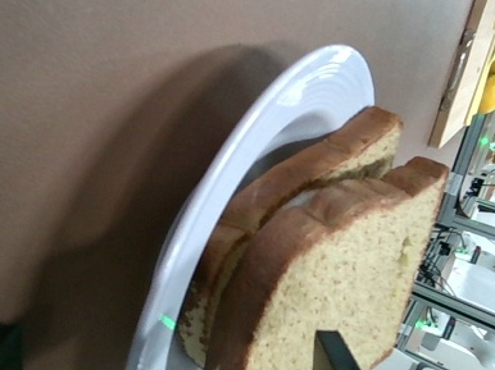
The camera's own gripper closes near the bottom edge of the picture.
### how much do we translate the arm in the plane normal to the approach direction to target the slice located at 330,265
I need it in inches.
right: 2.4 inches and up: 0.9 inches

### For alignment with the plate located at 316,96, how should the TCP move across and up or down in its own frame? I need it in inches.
right: 2.3 inches and up: 3.5 inches

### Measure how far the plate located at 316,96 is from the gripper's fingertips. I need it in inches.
4.5 inches

